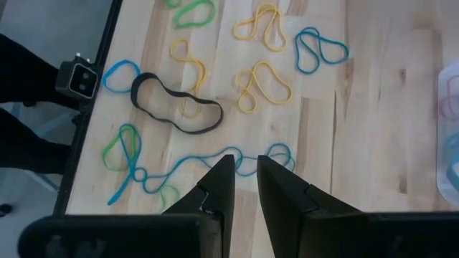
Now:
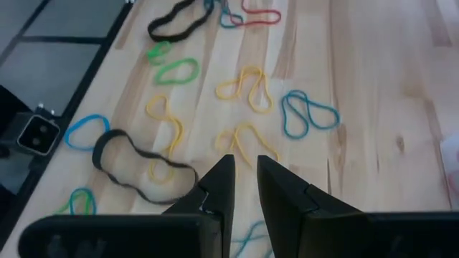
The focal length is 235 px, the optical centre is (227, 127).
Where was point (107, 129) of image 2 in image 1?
[138, 73]
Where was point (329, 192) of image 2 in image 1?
[334, 118]
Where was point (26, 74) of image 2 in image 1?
[30, 21]
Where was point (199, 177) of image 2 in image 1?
[224, 110]
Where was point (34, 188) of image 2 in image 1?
[88, 126]
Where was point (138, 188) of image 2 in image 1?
[172, 122]
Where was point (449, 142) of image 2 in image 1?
[448, 71]
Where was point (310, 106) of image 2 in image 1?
[322, 42]
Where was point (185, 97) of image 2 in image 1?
[205, 39]
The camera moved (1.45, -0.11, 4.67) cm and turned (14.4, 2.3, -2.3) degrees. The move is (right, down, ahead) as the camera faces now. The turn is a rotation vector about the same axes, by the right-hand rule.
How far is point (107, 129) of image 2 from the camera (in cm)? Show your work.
Same point in image 1: (138, 73)
Lens distortion: small
Without the rotation = (138, 73) rotated by (-14.4, -2.3, 2.3) degrees = (131, 129)
Disparity in x = 131 - 107 = 24 px
Pixels from centre = 131 - 227 = -96 px
Depth = (focal length × move right - pixels from centre × move ahead) / disparity = (235 × 1.45 - (-96) × 4.67) / 24 = (340.75 - (-448.32)) / 24 = 789.07 / 24 = 32.9 cm
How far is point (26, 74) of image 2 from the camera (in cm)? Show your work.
Same point in image 1: (30, 21)
Lens distortion: small
Without the rotation = (30, 21) rotated by (-14.4, -2.3, 2.3) degrees = (33, 76)
Disparity in x = 33 - 26 = 7 px, too small to triangulate
Depth by eye ≈ 162.5 cm
